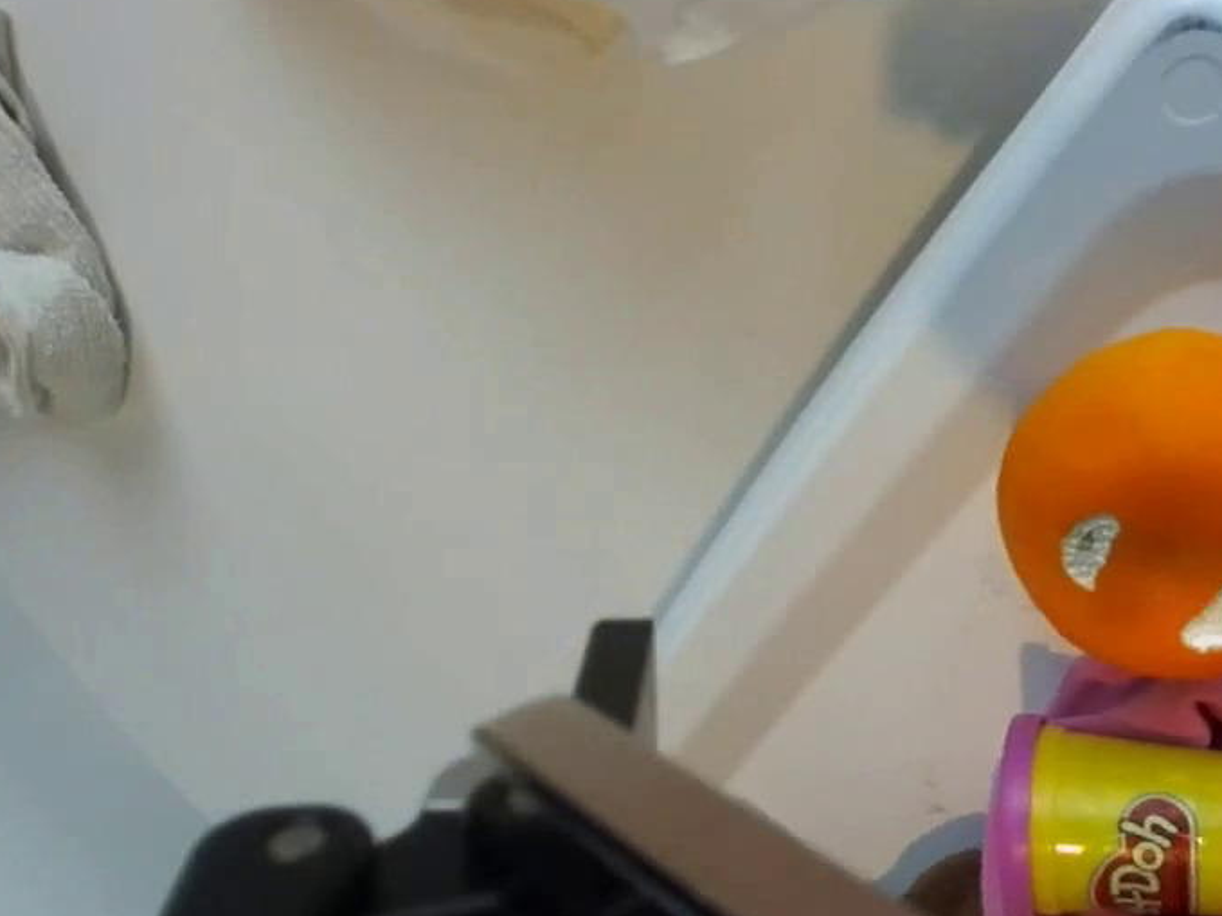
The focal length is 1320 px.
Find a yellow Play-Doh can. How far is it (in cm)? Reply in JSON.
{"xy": [1145, 825], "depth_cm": 30.1}
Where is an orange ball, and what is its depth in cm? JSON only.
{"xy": [1183, 495], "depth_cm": 26.3}
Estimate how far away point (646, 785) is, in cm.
10.5
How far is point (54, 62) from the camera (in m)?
0.586
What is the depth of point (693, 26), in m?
0.406
